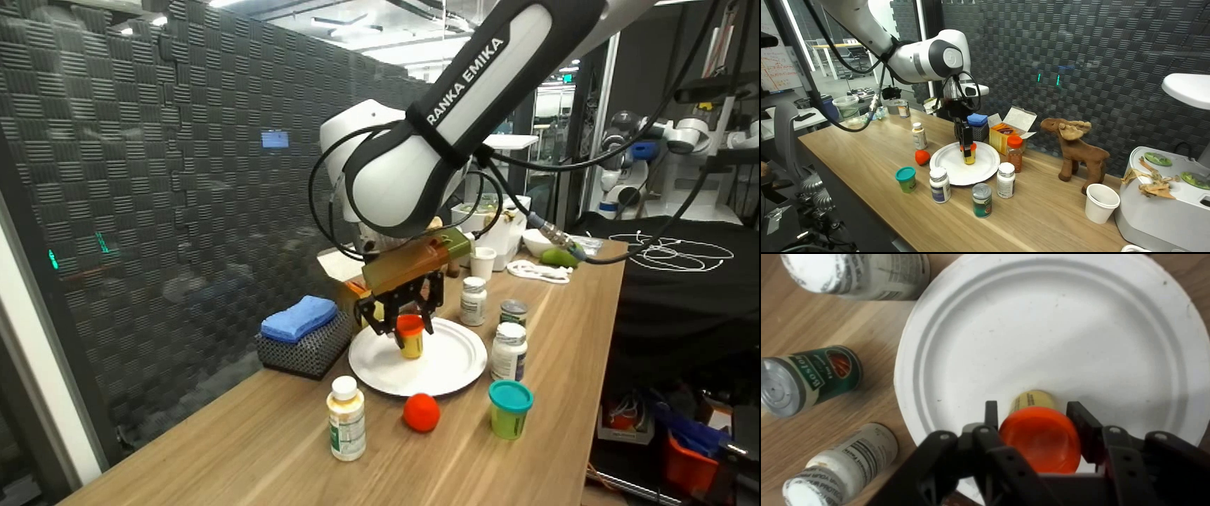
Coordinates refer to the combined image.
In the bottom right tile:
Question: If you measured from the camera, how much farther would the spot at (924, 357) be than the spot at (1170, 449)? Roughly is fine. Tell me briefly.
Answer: About 9 cm further away.

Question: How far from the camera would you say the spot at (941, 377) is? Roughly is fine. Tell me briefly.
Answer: Estimated at 20 cm.

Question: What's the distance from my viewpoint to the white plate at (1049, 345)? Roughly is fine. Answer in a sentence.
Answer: Its depth is about 19 cm.

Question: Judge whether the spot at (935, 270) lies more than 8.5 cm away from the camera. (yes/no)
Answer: yes

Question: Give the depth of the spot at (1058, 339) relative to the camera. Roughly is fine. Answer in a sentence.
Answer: The depth is 18 cm.

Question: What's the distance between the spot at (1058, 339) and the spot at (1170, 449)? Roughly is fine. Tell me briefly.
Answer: approx 10 cm

